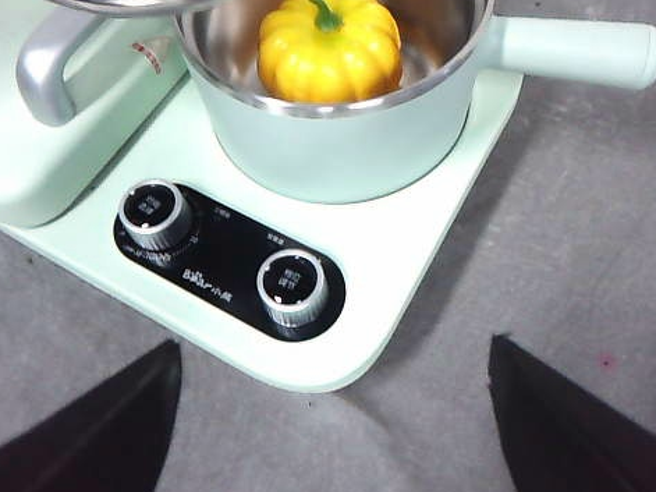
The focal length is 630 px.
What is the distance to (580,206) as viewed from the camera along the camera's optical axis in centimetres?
39.1

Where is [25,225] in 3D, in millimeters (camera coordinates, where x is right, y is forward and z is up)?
(-163, 341, 11)

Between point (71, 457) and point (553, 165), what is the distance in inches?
14.86

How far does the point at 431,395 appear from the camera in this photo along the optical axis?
1.145ft

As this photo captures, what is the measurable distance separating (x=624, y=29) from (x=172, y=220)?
9.46 inches

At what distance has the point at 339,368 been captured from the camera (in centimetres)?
30.4

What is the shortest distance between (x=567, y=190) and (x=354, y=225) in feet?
0.503

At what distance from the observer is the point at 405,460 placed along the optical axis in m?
0.335

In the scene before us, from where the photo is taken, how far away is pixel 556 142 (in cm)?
41.3

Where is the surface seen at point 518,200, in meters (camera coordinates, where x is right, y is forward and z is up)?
(0.121, 0.397, 0.029)

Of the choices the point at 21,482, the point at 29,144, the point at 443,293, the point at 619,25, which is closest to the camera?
the point at 21,482

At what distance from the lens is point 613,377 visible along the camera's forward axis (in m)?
0.346

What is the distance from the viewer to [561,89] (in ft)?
1.413

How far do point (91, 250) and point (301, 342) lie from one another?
12.5 centimetres

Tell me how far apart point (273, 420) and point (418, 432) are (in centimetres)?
7.8

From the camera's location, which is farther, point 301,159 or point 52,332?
point 52,332

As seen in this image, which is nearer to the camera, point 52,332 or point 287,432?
point 287,432

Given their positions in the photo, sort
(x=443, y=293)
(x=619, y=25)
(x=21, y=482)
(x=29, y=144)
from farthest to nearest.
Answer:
(x=443, y=293)
(x=29, y=144)
(x=619, y=25)
(x=21, y=482)

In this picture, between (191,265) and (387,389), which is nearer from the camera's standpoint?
(191,265)

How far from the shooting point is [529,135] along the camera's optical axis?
1.366ft

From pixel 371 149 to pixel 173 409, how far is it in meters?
0.198

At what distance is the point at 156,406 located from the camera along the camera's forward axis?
0.358 feet

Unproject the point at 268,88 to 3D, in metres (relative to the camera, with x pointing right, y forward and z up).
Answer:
(-0.033, 0.344, 0.088)
